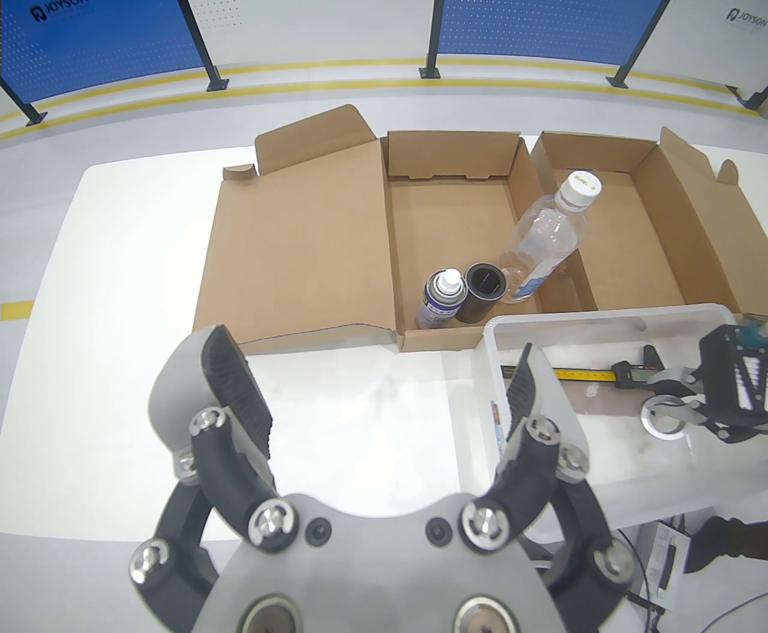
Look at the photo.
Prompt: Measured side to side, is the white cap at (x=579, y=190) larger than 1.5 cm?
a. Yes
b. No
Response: a

